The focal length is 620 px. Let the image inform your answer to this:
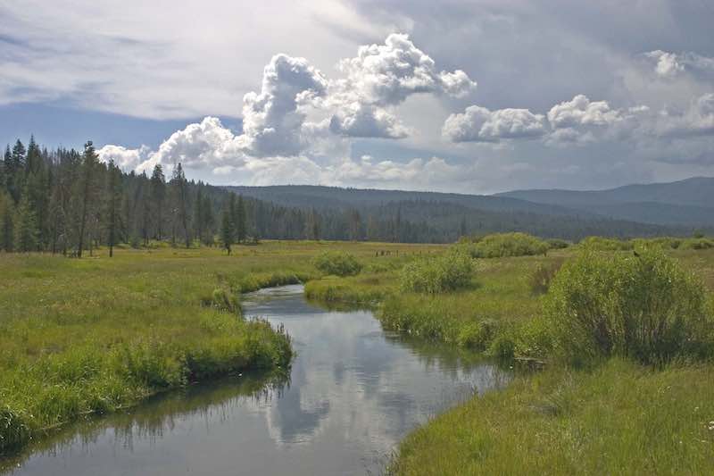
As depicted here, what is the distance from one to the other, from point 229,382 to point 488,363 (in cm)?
1003

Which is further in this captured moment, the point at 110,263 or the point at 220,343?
the point at 110,263

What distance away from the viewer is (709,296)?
789 inches

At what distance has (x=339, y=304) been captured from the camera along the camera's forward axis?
4769 centimetres

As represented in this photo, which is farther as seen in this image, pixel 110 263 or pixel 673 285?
pixel 110 263

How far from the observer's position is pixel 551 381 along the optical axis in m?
16.9

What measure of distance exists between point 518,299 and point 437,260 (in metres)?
11.7

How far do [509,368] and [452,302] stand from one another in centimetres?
1205

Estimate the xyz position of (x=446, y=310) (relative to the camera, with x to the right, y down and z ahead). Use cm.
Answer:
(476, 384, 3312)

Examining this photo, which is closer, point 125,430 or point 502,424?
point 502,424

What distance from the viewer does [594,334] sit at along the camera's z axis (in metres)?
18.5

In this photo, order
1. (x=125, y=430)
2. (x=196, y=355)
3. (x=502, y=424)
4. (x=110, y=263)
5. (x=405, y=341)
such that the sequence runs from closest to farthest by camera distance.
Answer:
(x=502, y=424), (x=125, y=430), (x=196, y=355), (x=405, y=341), (x=110, y=263)

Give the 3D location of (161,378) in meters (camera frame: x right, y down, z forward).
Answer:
(-6.36, 4.55, 20.27)

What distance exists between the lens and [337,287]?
5166cm

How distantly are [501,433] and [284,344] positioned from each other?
557 inches

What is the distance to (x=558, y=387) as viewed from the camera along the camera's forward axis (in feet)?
51.7

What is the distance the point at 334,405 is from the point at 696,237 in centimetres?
7482

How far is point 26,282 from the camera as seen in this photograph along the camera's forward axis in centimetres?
3831

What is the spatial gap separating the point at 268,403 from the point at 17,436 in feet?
23.1

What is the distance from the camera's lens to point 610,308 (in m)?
17.7

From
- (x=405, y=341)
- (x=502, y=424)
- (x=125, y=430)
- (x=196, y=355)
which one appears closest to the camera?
(x=502, y=424)

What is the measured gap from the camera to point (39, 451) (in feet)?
49.3

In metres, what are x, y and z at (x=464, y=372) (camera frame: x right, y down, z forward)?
(3.97, 4.98, 23.06)
